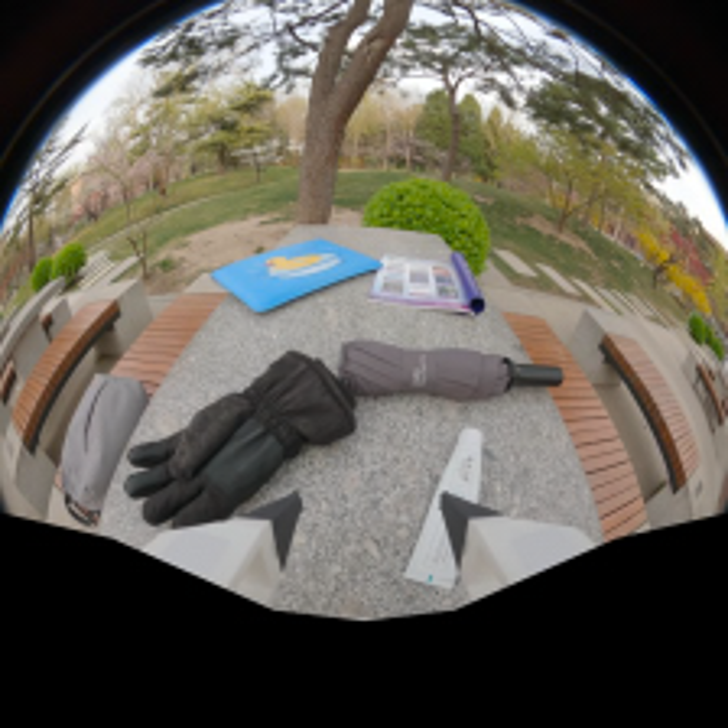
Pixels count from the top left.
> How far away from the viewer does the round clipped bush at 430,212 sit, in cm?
~165.8 cm
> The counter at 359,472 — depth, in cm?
~26.7 cm
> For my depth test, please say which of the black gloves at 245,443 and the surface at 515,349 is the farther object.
the surface at 515,349
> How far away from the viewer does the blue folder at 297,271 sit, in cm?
~57.0 cm
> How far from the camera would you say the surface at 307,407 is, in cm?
~27.4 cm
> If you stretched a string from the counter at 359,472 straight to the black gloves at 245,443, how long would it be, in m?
~0.114 m
